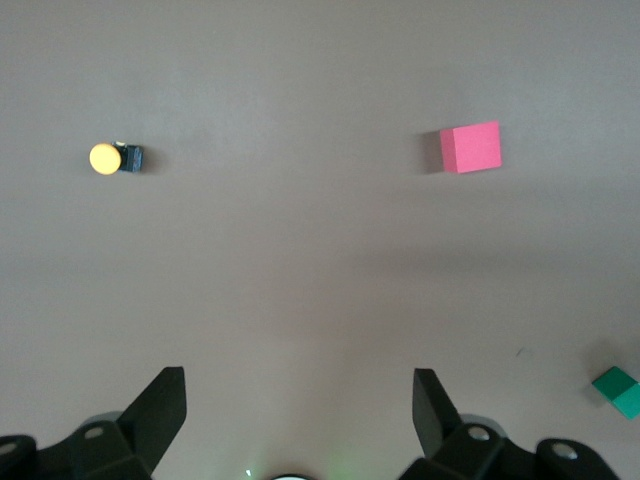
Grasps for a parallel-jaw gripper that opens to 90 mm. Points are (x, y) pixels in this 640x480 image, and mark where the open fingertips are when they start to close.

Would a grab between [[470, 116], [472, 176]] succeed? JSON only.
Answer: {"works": true}

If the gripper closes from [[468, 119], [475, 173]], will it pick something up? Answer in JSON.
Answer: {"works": true}

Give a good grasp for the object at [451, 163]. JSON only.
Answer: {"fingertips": [[456, 117], [481, 176]]}

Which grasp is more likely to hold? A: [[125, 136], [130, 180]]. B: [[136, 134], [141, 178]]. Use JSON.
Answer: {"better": "A", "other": "slips"}

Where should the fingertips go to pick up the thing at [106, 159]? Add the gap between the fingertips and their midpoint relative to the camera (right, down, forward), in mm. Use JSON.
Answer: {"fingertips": [[113, 135], [120, 179]], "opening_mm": 59, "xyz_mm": [-279, -117, 521]}

